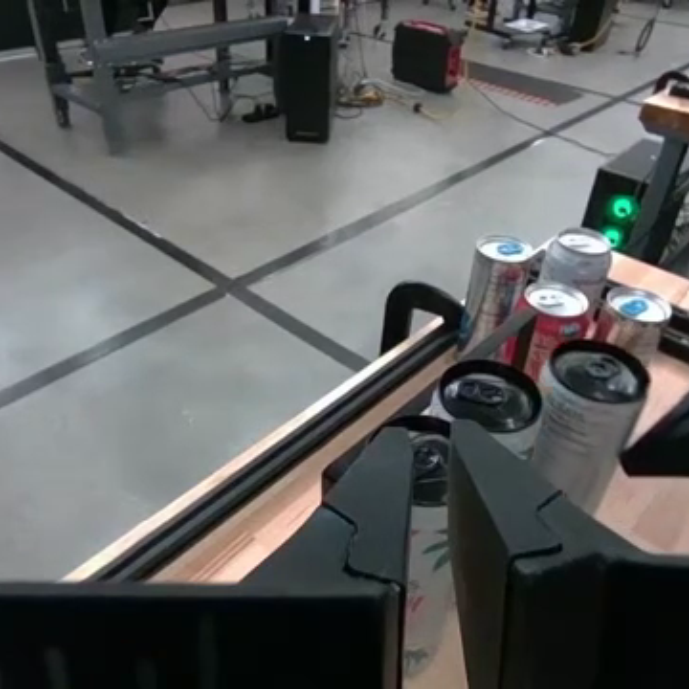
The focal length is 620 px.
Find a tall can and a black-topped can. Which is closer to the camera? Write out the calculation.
Tall can: at (577, 259), depth ~ 59.8 cm
Black-topped can: at (488, 393), depth ~ 31.5 cm
Comparison: 31.5 < 59.8
Closer: black-topped can
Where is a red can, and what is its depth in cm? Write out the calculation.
Position in the image: (555, 299)
Edge pixels: (534, 331), (588, 331)
Apparent span = 588 - 534 = 54 px
Physical span ~ 4.6 cm
Depth = focal length * physical span / apparent span = 620 * 4.6 / 54 = 52.8 cm
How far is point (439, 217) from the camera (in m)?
2.94
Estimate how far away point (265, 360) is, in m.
1.99
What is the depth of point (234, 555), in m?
0.46
